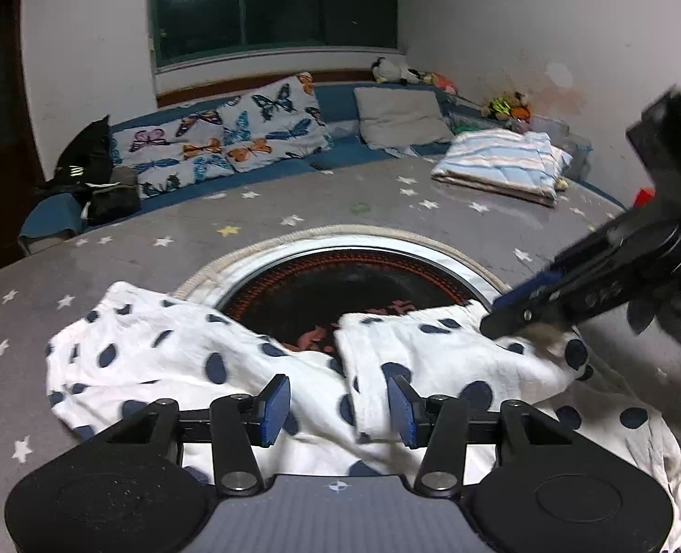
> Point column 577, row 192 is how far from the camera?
Estimated at 0.51 m.
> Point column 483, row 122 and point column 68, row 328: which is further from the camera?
Point column 483, row 122 is more distant.
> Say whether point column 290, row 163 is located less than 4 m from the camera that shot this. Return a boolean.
True
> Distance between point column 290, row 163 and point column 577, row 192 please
It comes to 1.37 m.
